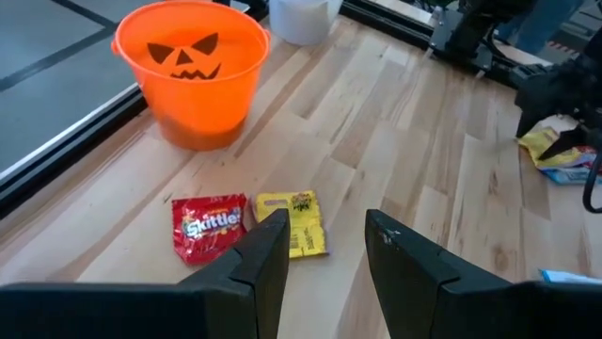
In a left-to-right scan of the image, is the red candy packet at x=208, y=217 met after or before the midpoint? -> before
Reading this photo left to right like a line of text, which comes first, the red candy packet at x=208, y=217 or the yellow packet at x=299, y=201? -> the red candy packet
